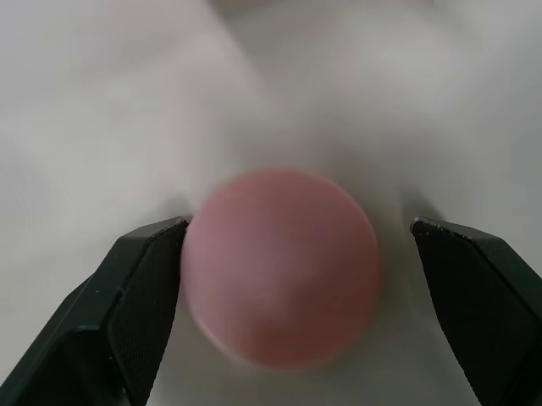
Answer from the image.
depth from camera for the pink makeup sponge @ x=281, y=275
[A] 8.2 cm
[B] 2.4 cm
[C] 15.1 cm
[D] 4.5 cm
A

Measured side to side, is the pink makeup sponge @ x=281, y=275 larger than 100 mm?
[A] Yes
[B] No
B

